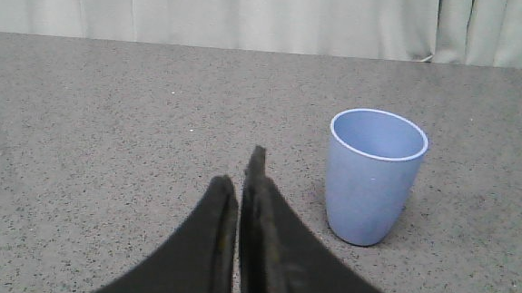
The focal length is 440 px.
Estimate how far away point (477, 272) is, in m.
0.385
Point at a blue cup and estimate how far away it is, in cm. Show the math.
Pixel: (356, 197)
Opposite edges: (369, 244), (381, 110)
Span in pixels = √((381 - 369)² + (244 - 110)²) = 135 px
Actual span ≈ 12.0 cm
Distance from the camera = focal length × actual span / span in pixels = 440 × 12.0 / 135 = 39.1 cm
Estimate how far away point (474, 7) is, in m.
0.750
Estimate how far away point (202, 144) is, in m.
0.530
